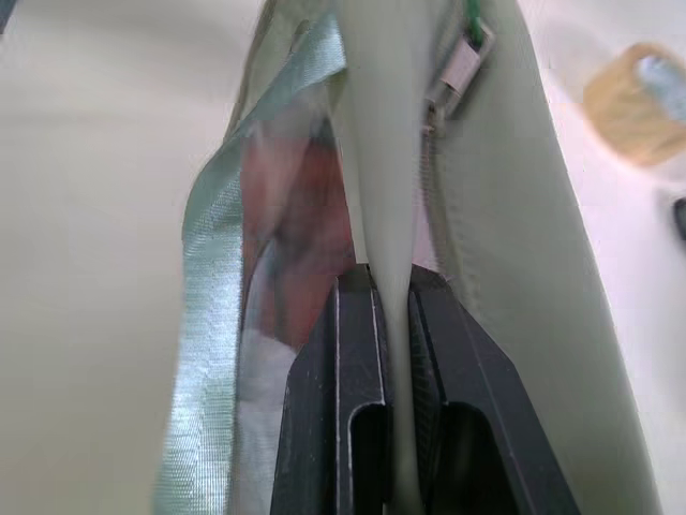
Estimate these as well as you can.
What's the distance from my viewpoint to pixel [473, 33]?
Approx. 10.9 centimeters

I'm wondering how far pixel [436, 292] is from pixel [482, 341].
Approx. 1.2 centimeters

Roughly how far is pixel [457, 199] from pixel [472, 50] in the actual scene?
Approx. 3.8 centimeters

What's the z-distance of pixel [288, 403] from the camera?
Approx. 6.1 centimeters

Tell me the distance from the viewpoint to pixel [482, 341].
Approx. 6.6 centimeters

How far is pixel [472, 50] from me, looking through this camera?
Approx. 10.8 centimeters

